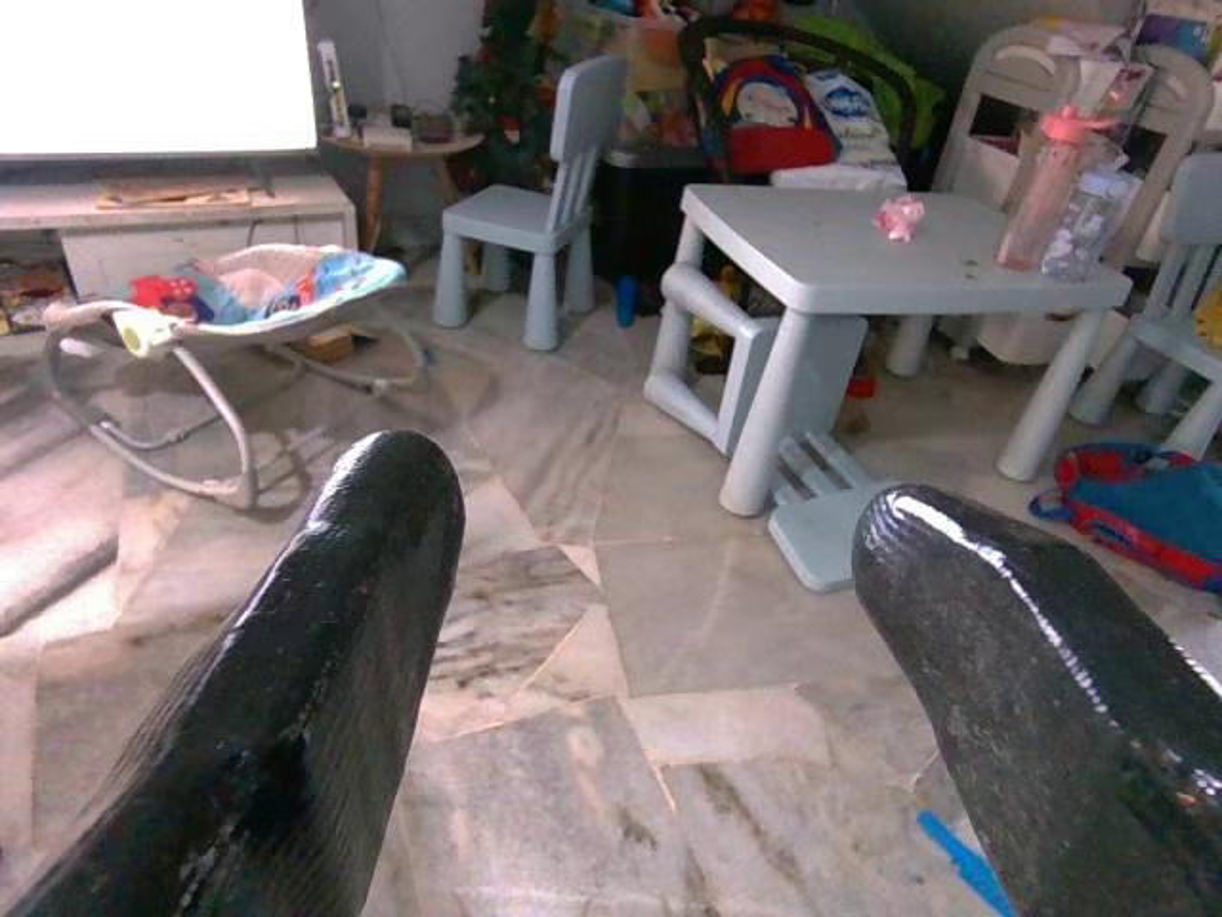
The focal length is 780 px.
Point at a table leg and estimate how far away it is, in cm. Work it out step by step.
Location: (1020, 459)
Endpoints: (1011, 476), (1094, 311)
Span in the image = sqrt((1094 - 1011)^2 + (476 - 311)^2) = 185 px
Actual span: about 36.3 cm
Distance = focal length * actual span / span in the image = 780 * 36.3 / 185 = 153.0 cm
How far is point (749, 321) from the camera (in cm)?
138.5
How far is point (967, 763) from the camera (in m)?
0.079
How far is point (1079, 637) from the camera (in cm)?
6.6
